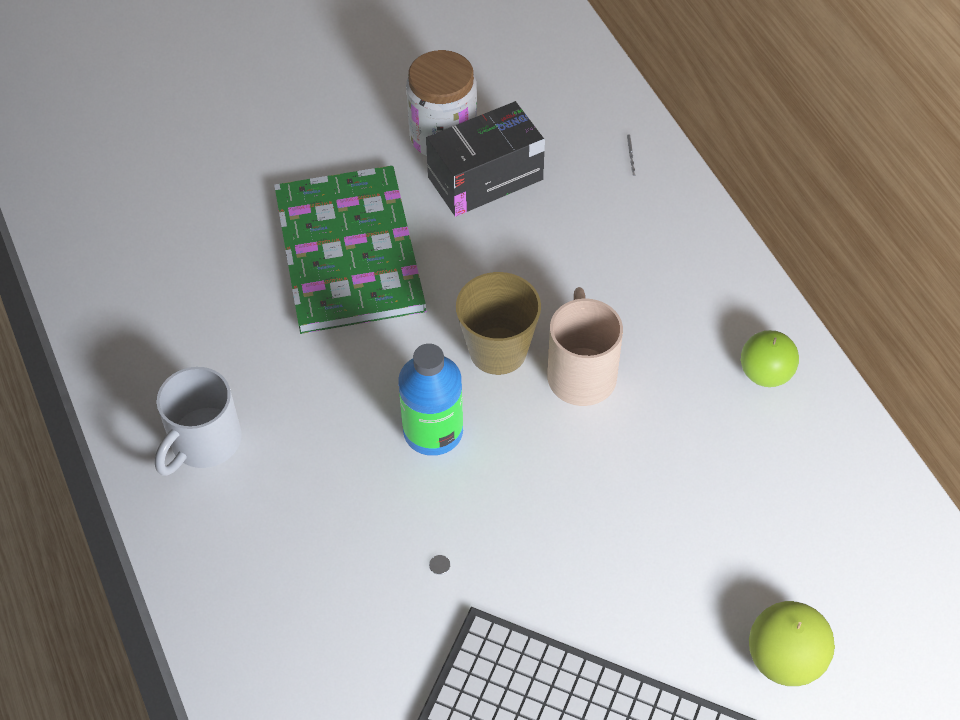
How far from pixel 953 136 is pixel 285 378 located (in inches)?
32.51

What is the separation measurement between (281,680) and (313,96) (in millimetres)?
761

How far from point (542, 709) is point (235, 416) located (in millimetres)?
435

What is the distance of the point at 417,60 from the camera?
1.723 meters

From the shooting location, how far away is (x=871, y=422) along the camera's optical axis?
1573 mm

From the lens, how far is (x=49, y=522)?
8.225ft

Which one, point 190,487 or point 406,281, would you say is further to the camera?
point 406,281

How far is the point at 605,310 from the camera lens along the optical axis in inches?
61.16

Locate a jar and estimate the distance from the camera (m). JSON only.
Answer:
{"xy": [439, 94], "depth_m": 1.693}

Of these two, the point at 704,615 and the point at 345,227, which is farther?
the point at 345,227

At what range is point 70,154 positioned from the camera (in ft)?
5.879

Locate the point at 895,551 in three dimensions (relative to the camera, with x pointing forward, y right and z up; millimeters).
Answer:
(1488, 415, -191)

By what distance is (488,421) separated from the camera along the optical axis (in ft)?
5.174

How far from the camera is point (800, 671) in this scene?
136.2cm

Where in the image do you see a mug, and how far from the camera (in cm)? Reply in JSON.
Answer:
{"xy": [585, 338], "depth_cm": 160.8}

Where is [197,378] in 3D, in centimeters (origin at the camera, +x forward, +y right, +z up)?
(153.7, -29.1, -1.9)

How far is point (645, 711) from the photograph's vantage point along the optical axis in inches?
54.33

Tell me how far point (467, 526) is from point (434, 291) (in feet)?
0.979

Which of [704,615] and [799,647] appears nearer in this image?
[799,647]
